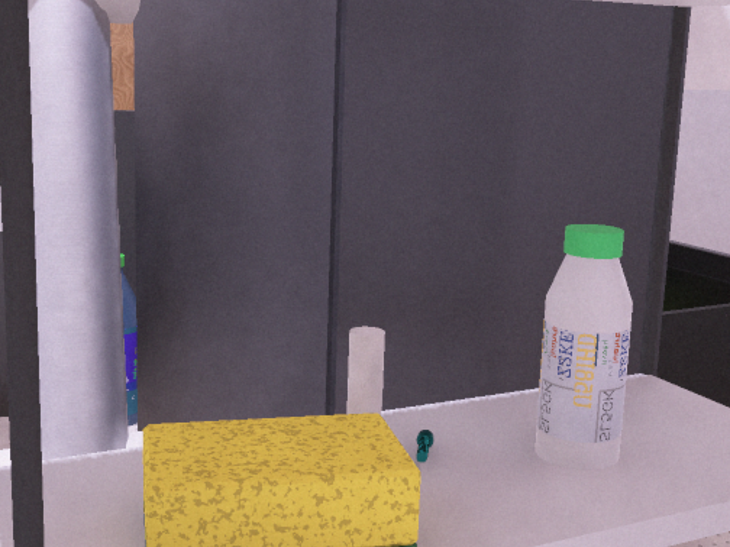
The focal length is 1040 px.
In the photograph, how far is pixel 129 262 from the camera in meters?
1.534

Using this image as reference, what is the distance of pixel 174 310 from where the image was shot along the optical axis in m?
1.004

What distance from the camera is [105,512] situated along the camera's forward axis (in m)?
0.476

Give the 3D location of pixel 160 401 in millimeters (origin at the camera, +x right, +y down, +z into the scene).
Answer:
(-210, 131, 1066)

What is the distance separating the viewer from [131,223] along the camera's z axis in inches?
59.93

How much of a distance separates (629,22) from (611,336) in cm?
34.2

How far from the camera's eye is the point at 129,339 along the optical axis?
52.21 inches

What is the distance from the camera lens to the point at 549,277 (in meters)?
0.791

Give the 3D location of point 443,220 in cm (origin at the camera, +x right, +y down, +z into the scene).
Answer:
(5.6, -3.7, 73.3)

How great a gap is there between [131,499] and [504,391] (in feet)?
1.221

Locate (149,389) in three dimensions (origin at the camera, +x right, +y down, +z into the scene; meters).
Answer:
(-0.226, 0.122, 1.095)

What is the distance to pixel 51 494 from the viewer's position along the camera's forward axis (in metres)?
0.494

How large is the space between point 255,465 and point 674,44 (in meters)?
0.404

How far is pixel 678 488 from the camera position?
1.715 ft

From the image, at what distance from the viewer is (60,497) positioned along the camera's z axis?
19.34 inches
